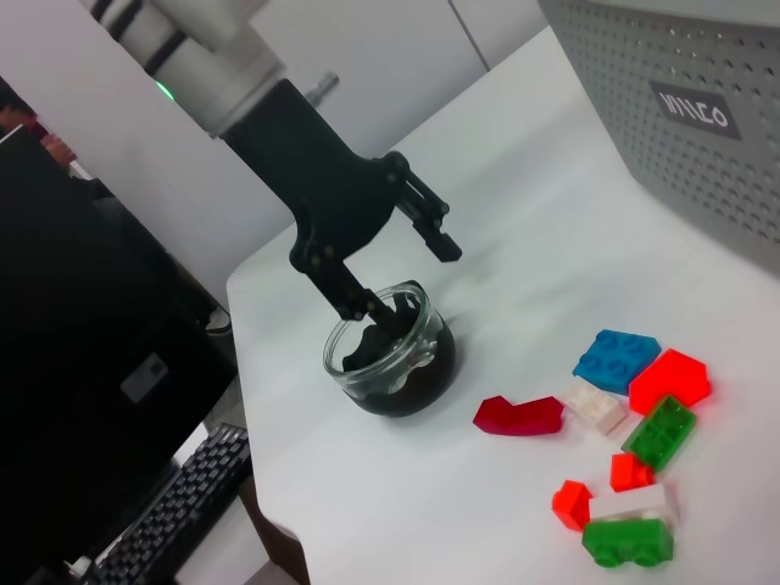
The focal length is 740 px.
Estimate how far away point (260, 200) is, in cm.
81.5
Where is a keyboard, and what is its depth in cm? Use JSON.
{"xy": [159, 542], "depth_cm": 83.6}
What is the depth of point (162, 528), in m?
0.849
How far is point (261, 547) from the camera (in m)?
0.775
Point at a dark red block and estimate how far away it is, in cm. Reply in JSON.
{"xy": [538, 417], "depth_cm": 37.9}
